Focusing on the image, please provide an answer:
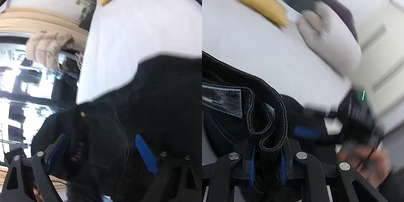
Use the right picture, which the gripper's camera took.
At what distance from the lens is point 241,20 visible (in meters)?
0.637

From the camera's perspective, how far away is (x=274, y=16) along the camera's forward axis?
2.984 feet

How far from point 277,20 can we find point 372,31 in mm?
2681

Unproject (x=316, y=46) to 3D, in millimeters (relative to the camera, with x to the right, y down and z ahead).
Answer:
(135, -476, 1203)

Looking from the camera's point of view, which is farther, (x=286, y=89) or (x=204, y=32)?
(x=286, y=89)

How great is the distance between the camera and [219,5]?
0.562 metres

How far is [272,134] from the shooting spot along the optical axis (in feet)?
0.305

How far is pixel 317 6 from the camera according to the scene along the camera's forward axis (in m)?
1.362

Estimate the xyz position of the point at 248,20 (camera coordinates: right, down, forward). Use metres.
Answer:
(-0.299, -0.482, 0.699)

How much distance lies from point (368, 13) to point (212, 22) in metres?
2.982

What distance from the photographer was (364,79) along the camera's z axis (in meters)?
2.756

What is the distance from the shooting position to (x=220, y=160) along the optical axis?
66 millimetres

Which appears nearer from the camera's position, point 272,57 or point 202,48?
point 202,48

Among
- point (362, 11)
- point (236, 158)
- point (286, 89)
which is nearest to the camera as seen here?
point (236, 158)

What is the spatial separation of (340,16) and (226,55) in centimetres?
134.3

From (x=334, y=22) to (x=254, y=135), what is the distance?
4.381 feet

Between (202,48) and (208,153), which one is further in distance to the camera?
(202,48)

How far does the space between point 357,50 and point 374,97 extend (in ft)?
5.100

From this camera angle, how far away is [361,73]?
2.815 meters

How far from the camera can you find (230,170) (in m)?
0.061

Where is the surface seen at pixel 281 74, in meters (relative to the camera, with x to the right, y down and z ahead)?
(-0.092, -0.113, 0.604)

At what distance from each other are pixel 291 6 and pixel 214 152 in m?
2.142

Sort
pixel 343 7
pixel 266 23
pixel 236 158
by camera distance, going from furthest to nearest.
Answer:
pixel 343 7, pixel 266 23, pixel 236 158
